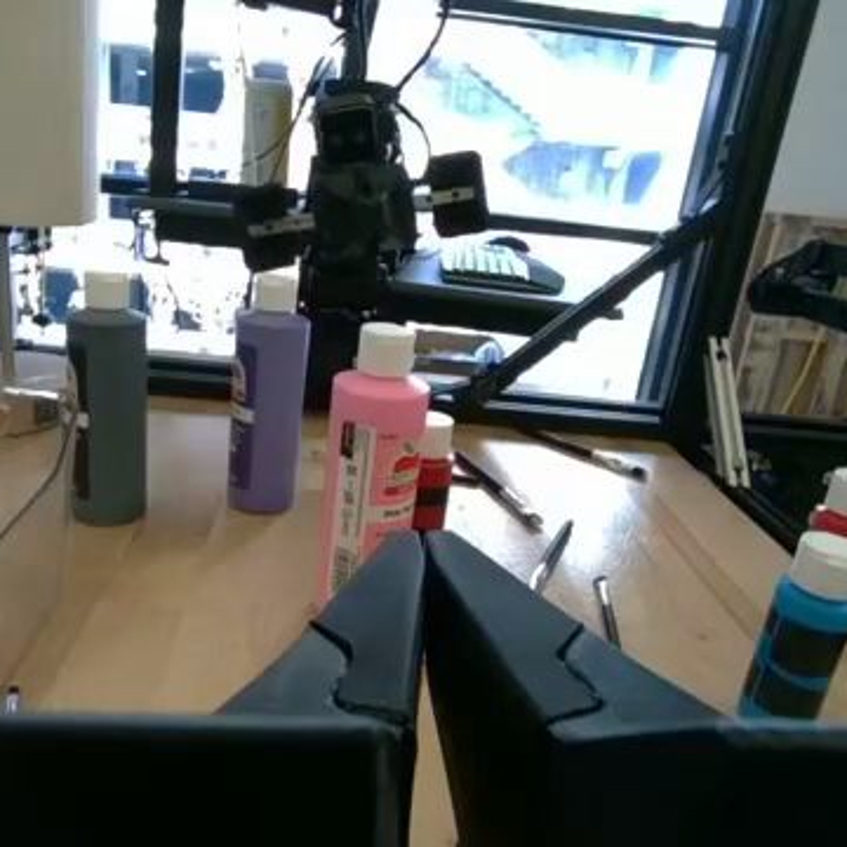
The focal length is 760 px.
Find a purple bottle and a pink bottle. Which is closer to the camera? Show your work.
Purple bottle: pixel (269, 328), depth ~ 48.8 cm
Pink bottle: pixel (377, 410), depth ~ 37.3 cm
Depths: 37.3 < 48.8
Closer to the camera: pink bottle
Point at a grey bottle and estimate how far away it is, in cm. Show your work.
Position in the image: (107, 328)
Edges: (105, 273), (112, 522)
Size in pixels = sqrt((112 - 105)**2 + (522 - 273)**2) = 249 px
Actual size ~ 16.0 cm
Distance from the camera = focal length * actual size / size in pixels = 760 * 16.0 / 249 = 48.8 cm
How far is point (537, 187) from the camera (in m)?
3.465
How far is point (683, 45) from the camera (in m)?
3.251
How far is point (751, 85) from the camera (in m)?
0.672
